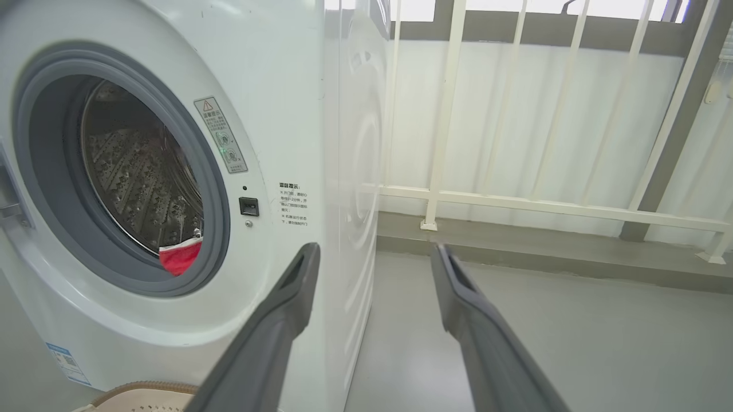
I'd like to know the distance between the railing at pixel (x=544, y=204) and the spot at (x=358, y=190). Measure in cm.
94.9 centimeters
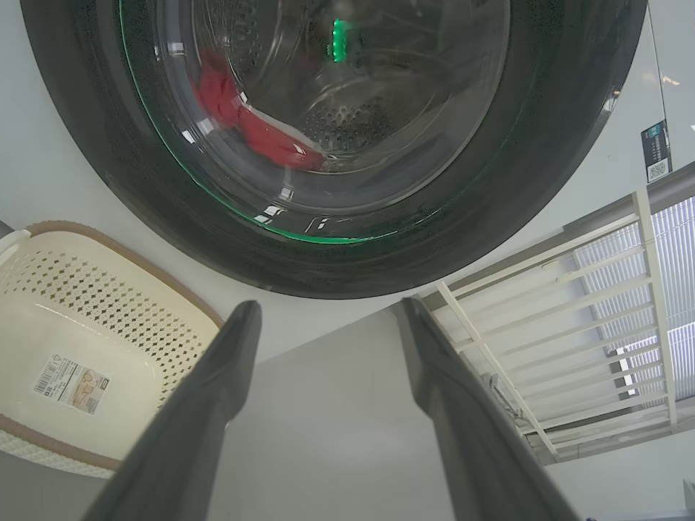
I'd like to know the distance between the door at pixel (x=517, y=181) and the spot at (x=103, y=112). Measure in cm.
38.9 centimeters
